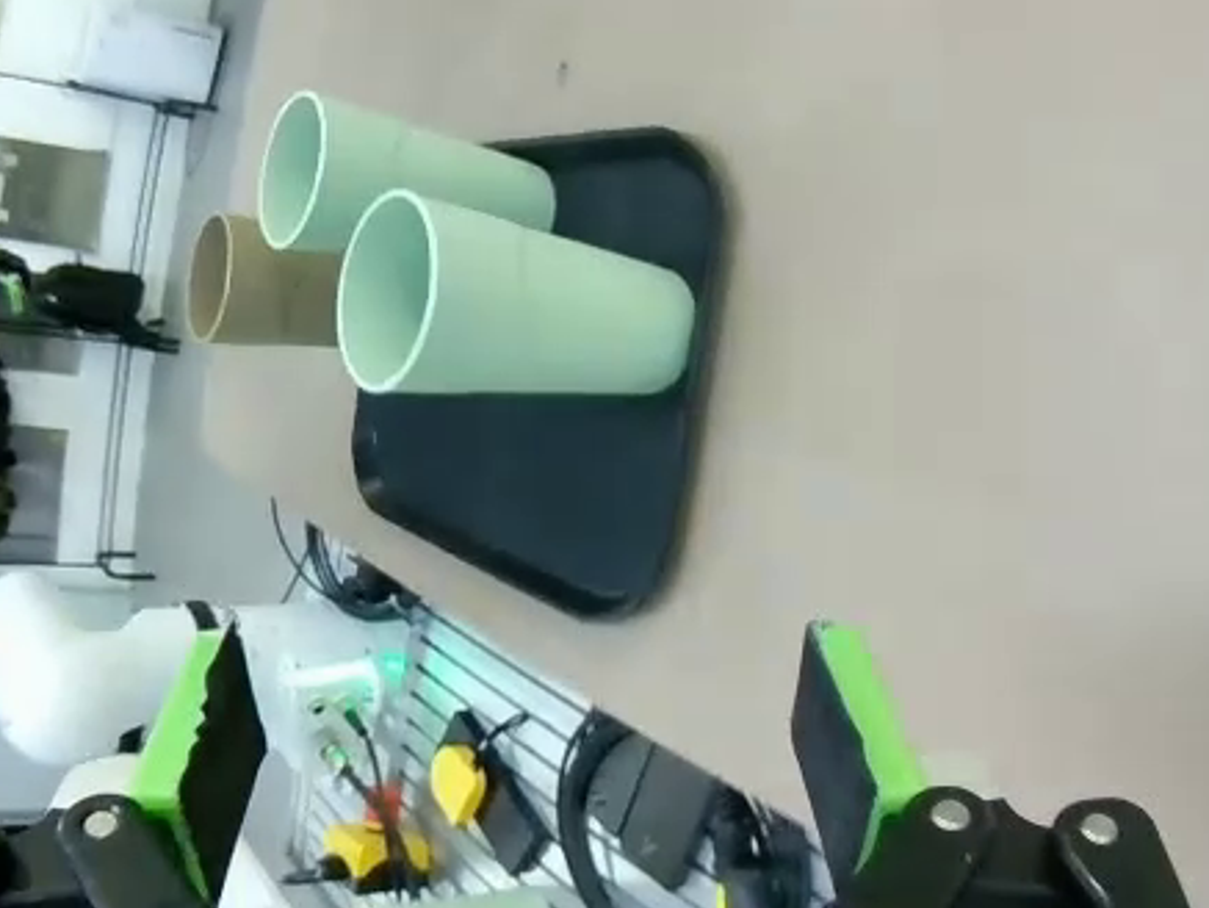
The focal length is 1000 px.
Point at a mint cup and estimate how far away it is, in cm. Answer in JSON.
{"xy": [513, 311], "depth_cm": 41.2}
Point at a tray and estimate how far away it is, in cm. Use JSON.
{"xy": [563, 483], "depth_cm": 56.4}
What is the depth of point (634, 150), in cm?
53.2
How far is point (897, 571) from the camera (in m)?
0.385
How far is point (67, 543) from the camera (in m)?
4.115
